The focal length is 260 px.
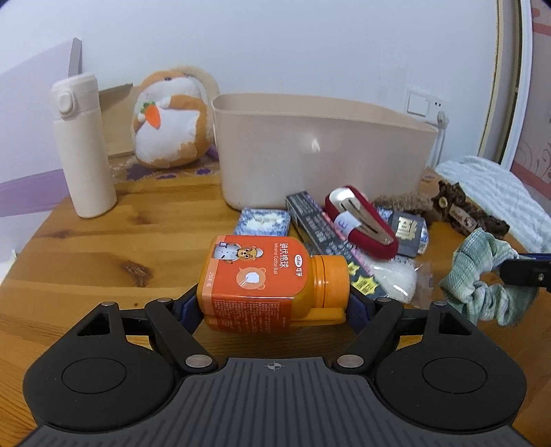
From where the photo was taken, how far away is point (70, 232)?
247 millimetres

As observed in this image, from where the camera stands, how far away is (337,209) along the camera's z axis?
25.2 cm

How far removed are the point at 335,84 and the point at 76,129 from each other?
518 millimetres

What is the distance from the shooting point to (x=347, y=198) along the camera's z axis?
0.255 m

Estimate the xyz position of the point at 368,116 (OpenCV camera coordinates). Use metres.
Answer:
(0.176, -0.204, 0.426)

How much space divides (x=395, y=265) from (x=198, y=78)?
399mm

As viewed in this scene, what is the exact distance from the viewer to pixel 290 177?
269 millimetres

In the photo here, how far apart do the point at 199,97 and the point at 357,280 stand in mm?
357

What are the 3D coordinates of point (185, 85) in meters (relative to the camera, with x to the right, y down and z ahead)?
(-0.142, -0.224, 0.348)

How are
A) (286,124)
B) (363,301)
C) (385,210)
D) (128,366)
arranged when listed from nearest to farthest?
(128,366) → (363,301) → (286,124) → (385,210)

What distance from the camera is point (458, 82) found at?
52.4 cm

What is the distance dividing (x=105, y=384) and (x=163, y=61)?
572 millimetres

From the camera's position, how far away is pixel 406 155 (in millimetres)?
276

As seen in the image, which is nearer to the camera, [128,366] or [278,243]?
[128,366]

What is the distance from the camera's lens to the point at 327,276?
125 mm

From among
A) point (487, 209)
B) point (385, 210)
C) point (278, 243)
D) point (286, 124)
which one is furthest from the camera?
point (487, 209)

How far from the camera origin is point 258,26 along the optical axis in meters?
0.416

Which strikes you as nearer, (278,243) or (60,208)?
(278,243)

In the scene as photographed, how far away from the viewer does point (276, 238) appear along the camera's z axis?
0.142m

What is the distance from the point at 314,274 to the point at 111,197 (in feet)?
0.971

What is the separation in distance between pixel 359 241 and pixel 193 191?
0.766 ft

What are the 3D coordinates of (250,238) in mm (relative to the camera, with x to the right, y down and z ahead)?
(-13, 7, 143)

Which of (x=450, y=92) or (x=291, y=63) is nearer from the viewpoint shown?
(x=291, y=63)
